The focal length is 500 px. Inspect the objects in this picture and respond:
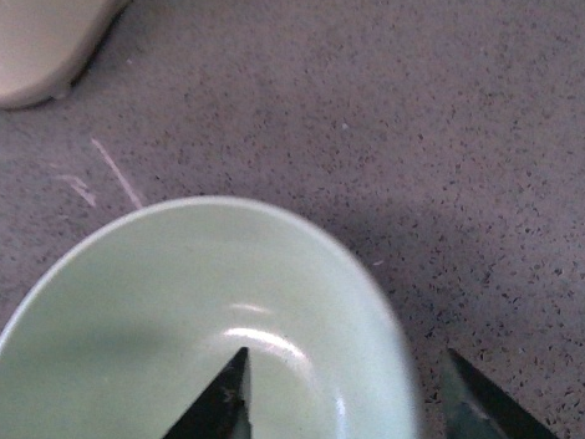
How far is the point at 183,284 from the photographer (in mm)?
182

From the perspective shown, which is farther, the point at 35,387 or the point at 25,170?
the point at 25,170

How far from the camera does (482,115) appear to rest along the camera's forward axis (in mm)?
246

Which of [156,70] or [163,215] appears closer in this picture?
[163,215]

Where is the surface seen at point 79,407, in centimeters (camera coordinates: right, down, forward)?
(-7.7, 6.7, 17.3)

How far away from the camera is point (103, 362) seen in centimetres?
18.1

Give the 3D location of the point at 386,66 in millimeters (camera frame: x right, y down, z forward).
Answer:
(50, -82, 271)

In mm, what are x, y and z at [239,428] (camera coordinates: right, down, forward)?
(-9, 35, 81)

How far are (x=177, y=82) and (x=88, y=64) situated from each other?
64 mm

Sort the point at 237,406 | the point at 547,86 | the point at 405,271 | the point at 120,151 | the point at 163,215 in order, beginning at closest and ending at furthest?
the point at 237,406, the point at 163,215, the point at 405,271, the point at 547,86, the point at 120,151

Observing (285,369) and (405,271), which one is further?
(405,271)

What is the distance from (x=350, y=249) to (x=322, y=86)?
0.323 feet

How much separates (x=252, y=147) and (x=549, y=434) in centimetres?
20.9

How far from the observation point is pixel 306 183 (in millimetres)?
244

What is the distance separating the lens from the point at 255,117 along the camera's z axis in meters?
0.27

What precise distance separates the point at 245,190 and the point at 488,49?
148mm

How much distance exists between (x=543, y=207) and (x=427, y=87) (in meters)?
0.09

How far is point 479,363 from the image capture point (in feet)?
0.63

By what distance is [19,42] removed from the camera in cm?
25.4

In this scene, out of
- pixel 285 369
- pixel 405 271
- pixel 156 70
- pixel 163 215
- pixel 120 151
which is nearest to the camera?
pixel 163 215

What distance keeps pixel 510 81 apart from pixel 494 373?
0.15 metres

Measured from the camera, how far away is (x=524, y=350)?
19.1 centimetres

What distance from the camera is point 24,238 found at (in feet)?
0.84
